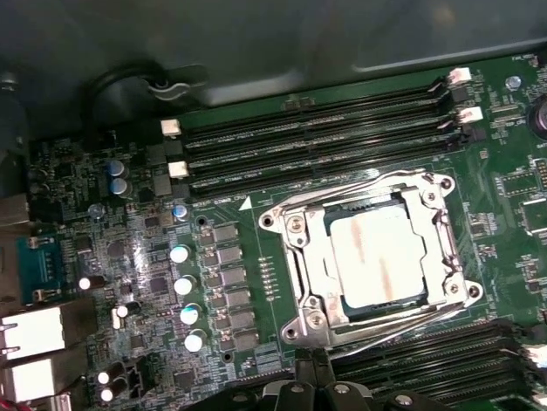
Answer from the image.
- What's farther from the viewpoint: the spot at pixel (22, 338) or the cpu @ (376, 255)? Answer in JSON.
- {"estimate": "cpu @ (376, 255)"}
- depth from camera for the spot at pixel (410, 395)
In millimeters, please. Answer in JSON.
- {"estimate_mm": 105}
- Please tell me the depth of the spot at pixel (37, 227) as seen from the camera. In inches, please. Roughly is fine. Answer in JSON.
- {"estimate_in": 6}
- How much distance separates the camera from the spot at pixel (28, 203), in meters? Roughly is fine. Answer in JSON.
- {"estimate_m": 0.14}
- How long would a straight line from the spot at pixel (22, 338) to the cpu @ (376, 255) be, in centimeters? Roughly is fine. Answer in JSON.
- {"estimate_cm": 15}
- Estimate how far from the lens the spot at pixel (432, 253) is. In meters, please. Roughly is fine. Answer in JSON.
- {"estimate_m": 0.17}
